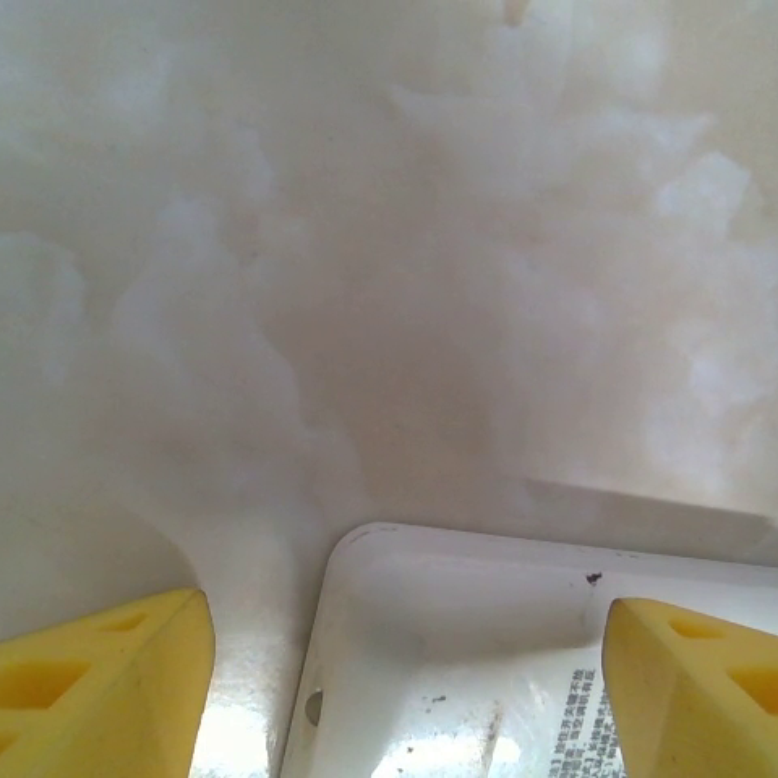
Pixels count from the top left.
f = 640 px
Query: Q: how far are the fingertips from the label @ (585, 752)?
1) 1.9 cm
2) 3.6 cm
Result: 2
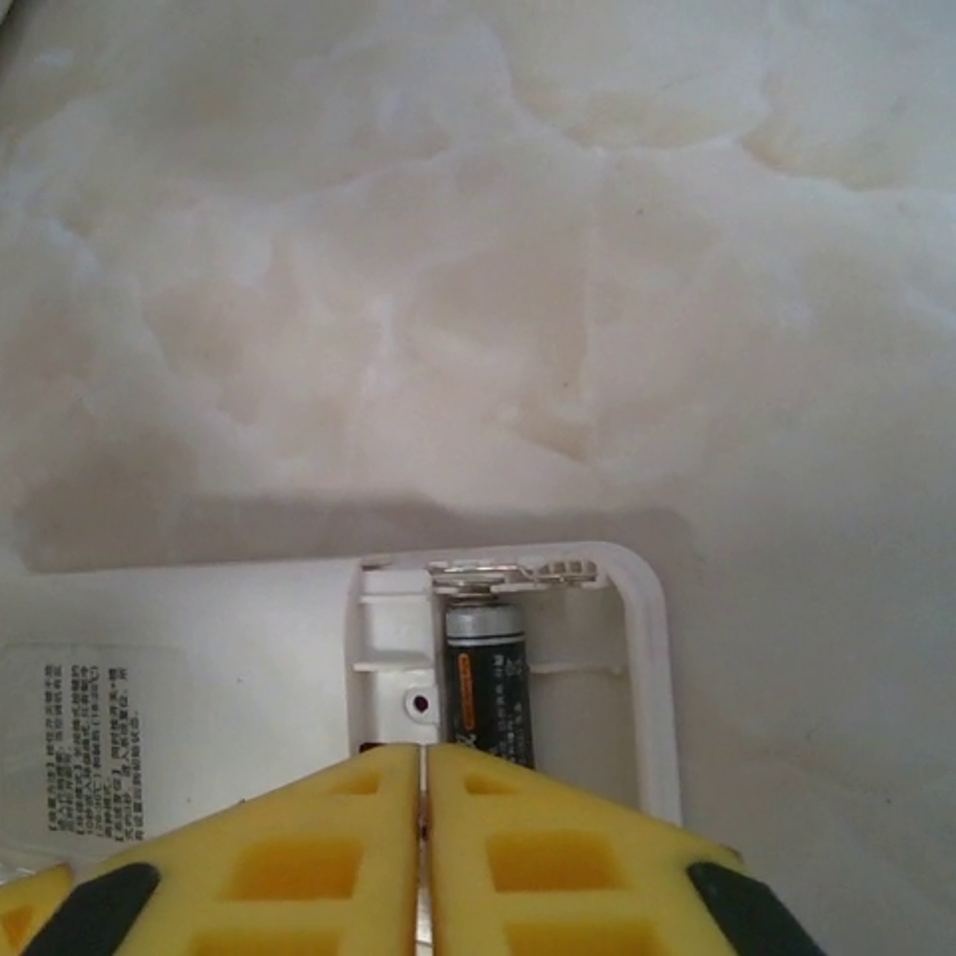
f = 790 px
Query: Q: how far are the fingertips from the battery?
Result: 1.9 cm
